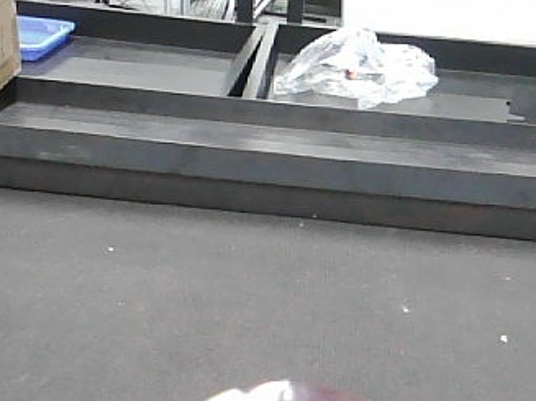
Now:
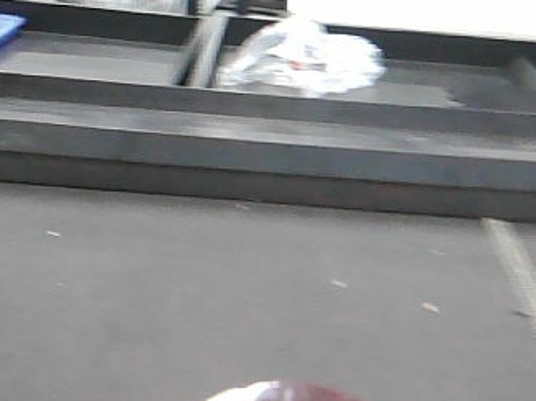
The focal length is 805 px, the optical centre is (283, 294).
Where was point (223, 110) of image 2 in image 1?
[278, 122]
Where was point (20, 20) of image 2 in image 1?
[72, 25]
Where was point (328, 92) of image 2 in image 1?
[383, 103]
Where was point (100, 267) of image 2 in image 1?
[158, 286]
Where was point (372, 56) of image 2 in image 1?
[428, 66]
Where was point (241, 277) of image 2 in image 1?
[302, 300]
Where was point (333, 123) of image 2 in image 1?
[392, 137]
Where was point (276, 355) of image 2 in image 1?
[341, 386]
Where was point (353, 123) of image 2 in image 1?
[412, 137]
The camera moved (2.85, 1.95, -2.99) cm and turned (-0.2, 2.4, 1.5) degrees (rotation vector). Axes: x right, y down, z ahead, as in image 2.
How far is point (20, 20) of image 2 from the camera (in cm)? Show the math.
In image 1: (72, 25)
Lens distortion: small
With the camera's turn undone = (72, 25) rotated by (0.2, -2.4, -1.5) degrees = (28, 25)
Shift in x = 28 - 20 = 8 px, too small to triangulate
Depth ≈ 172.6 cm
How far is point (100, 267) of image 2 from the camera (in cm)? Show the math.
In image 1: (158, 286)
Lens distortion: small
With the camera's turn undone = (158, 286) rotated by (0.2, -2.4, -1.5) degrees = (123, 287)
Shift in x = 123 - 100 = 23 px
Pixels from centre = 123 - 283 = -160 px
Depth = (focal length · move right - pixels from centre · move ahead) / shift = (805 · 2.85 - (-160) · (-2.99)) / 23 = (2294.25 - 478.4) / 23 = 1815.85 / 23 = 79.0 cm
